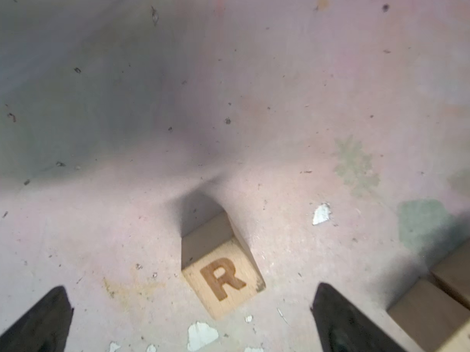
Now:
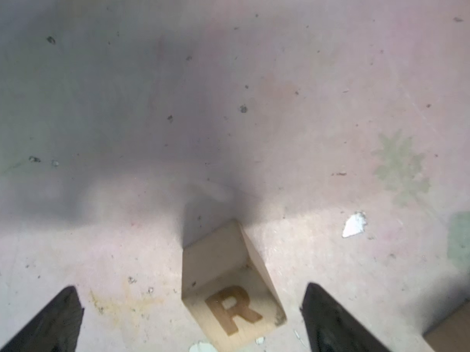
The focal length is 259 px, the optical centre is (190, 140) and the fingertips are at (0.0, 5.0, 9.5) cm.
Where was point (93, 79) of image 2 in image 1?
[109, 99]
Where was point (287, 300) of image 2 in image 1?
[270, 280]
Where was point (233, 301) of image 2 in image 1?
[222, 271]
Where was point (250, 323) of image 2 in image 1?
[236, 290]
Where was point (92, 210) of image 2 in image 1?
[107, 206]
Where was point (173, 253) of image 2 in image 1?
[174, 242]
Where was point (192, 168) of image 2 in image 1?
[188, 169]
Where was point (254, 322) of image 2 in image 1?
[239, 288]
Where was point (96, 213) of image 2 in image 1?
[110, 208]
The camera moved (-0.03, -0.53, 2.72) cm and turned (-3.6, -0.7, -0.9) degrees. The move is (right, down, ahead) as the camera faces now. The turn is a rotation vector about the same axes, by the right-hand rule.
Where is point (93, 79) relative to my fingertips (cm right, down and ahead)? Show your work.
Same point in image 1: (109, 99)
Lens distortion: small
Without the rotation = (109, 99) rotated by (3.6, 0.7, 0.9) degrees = (112, 81)
Shift in x = 112 - 93 = 19 px
Pixels from centre = 112 - 190 = -78 px
Depth = (focal length * move right - pixels from centre * move ahead) / shift = (259 * (-0.03) - (-78) * 2.72) / 19 = (-7.77 - (-212.16)) / 19 = 204.39 / 19 = 10.8 cm
Right of the camera = (x - centre x) * depth / focal length = (93 - 190) * 10.8 / 259 = -4.0 cm
Down from the camera = (y - centre y) * depth / focal length = (79 - 140) * 10.8 / 259 = -2.5 cm
Offset = (right, down, depth) - fingertips = (-4.0, -2.5, 10.8) - (0.0, 5.0, 9.5) = (-4.0, -7.5, 1.3) cm
Would closing now pinch that exact spot? no
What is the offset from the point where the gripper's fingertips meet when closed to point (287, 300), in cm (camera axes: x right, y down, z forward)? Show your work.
Same point in image 1: (270, 280)
Lens distortion: small
Without the rotation = (270, 280) rotated by (3.6, 0.7, 0.9) degrees = (269, 261)
Shift in y = 261 - 300 = -39 px
Pixels from centre = 261 - 140 = 121 px
Depth = (focal length * move down - pixels from centre * move ahead) / shift = (259 * (-0.53) - 121 * 2.72) / (-39) = (-137.27 - 329.12) / (-39) = -466.39 / (-39) = 12.0 cm
Right of the camera: about 4.5 cm
Down from the camera: about 7.0 cm
Offset = (right, down, depth) - fingertips = (4.5, 7.0, 12.0) - (0.0, 5.0, 9.5) = (4.5, 2.0, 2.5) cm
Would closing now pinch that exact spot? no
